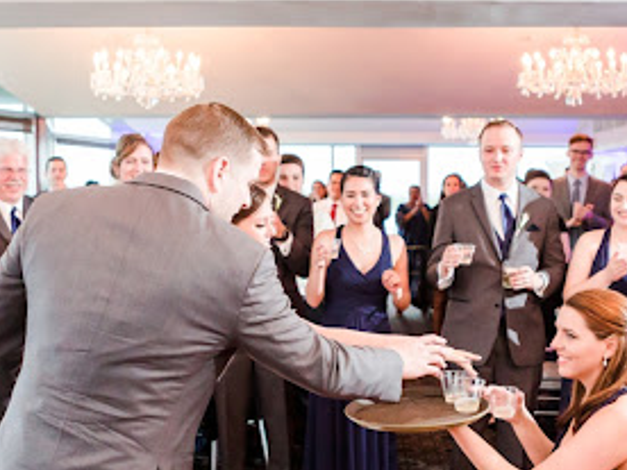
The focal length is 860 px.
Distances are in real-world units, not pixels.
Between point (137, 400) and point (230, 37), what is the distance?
29.0ft

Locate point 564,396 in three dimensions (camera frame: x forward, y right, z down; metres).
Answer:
(3.81, 1.12, 0.72)

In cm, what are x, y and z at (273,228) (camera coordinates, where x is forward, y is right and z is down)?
(383, -18, -3)

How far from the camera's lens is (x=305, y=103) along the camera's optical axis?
11289mm

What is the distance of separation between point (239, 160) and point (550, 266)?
7.73 feet

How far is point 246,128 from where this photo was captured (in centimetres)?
188

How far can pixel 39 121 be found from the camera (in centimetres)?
1138

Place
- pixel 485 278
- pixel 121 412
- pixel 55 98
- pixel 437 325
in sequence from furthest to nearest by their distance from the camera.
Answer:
pixel 55 98 > pixel 437 325 > pixel 485 278 > pixel 121 412

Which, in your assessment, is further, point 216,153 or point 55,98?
point 55,98

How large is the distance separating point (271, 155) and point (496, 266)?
117 cm

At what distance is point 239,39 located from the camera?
10.1 meters

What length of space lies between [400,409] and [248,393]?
7.13 ft

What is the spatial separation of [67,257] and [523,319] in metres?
2.50

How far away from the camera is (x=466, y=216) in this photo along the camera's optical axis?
383 cm

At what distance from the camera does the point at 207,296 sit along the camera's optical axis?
5.52 feet

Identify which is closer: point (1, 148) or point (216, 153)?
point (216, 153)

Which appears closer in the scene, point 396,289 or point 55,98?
point 396,289

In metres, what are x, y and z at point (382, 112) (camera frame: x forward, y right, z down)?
(11.54, 0.93, -1.63)

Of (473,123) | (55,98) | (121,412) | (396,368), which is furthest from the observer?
(473,123)

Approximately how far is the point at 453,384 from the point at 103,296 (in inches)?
38.7

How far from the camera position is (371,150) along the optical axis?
1961cm

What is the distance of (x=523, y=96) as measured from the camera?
11.2m

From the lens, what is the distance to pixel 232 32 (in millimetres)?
9986
